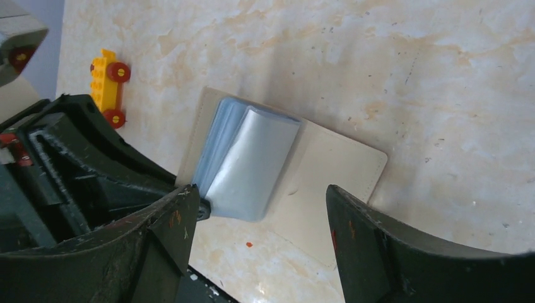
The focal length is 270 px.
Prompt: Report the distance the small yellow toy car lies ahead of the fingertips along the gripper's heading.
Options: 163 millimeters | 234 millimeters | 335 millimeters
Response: 234 millimeters

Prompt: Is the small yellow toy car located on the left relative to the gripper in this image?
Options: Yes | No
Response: Yes

